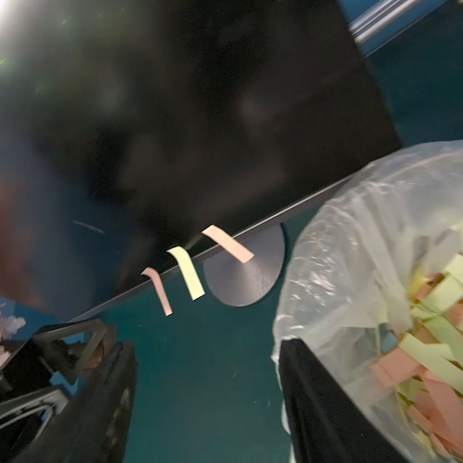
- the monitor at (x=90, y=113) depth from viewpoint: 234 millimeters
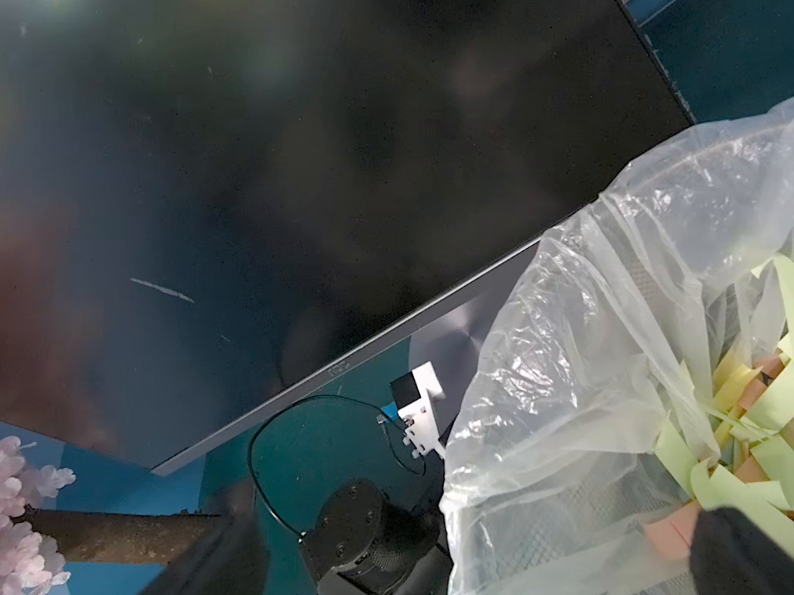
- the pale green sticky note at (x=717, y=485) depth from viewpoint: 291 millimeters
